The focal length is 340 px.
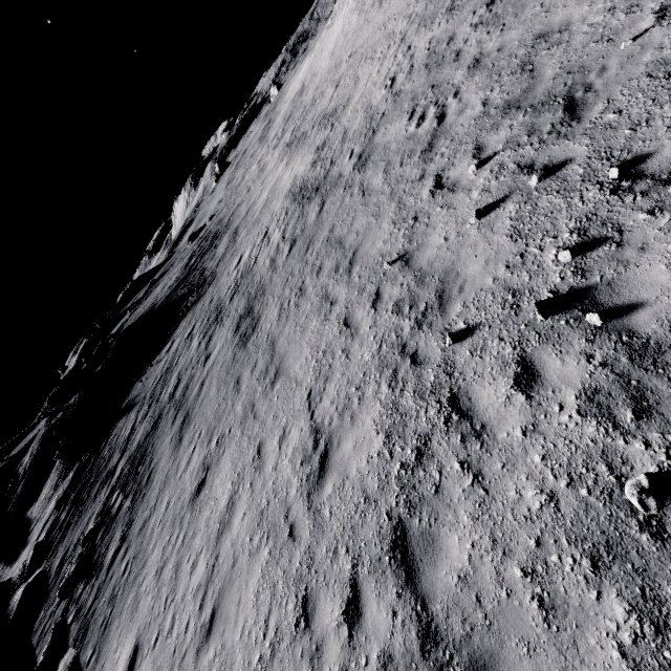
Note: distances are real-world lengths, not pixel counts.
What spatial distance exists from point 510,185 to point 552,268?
243 cm

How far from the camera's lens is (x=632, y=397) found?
3.60 metres

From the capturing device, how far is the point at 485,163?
7.38 m

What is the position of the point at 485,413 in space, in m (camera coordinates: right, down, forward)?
(2.13, 1.10, 4.74)

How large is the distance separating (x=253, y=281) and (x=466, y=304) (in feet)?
44.1

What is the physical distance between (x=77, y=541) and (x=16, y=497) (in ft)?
64.9

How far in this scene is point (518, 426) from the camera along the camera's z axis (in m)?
4.34

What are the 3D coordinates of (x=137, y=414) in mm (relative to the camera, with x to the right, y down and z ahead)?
(-12140, 4863, 20609)

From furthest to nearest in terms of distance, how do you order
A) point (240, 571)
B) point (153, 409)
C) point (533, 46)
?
point (153, 409)
point (533, 46)
point (240, 571)

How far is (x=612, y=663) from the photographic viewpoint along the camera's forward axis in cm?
288

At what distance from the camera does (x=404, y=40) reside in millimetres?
16594

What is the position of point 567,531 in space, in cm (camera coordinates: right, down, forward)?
(242, 204, 350)

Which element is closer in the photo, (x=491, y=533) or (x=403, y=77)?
(x=491, y=533)

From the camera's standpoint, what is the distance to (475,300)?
582 centimetres

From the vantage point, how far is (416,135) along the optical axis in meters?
10.7

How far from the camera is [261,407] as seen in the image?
33.0 feet

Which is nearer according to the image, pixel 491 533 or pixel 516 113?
pixel 491 533

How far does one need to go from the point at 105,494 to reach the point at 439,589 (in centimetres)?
1934

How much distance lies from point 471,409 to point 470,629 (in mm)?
2543

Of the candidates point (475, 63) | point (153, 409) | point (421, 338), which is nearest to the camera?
point (421, 338)

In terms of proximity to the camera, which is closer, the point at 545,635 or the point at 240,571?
the point at 545,635

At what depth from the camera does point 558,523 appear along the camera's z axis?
358 centimetres

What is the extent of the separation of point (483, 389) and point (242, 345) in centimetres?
1084
